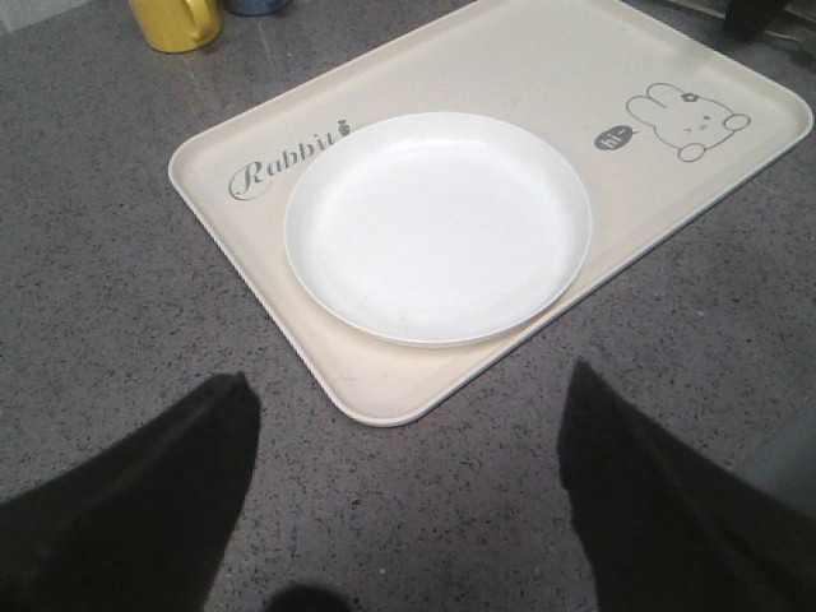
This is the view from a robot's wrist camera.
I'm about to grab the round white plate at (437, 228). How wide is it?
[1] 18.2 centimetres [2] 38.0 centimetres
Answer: 1
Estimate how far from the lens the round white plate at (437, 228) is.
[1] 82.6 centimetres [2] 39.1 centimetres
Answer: 2
